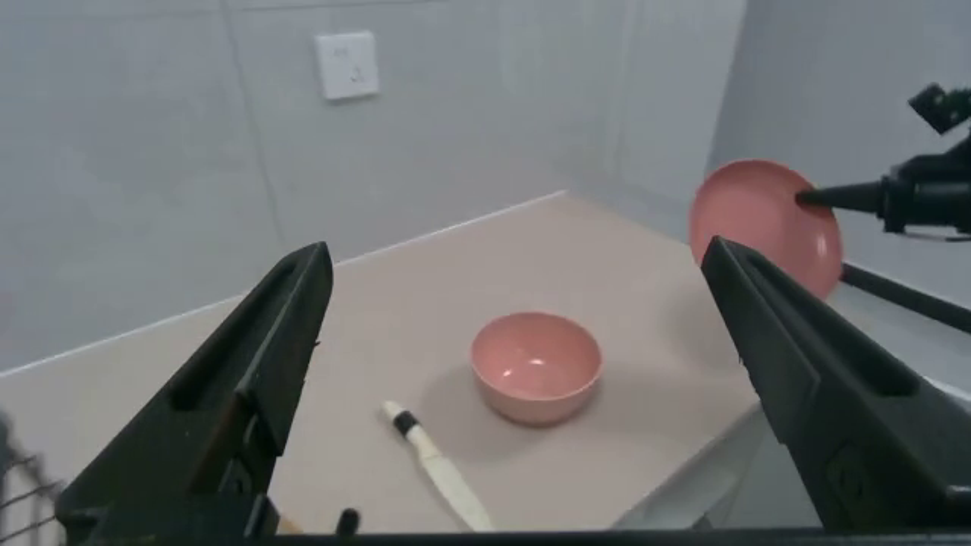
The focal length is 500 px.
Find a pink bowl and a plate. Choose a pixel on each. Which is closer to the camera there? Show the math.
Pink bowl: at (534, 364), depth ~ 62.6 cm
Plate: at (759, 220), depth ~ 55.7 cm
Depths: 55.7 < 62.6
Closer: plate
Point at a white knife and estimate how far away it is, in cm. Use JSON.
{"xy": [433, 464], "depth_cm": 50.1}
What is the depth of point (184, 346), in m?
0.673
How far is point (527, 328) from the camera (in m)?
0.629
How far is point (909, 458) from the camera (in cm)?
6.8
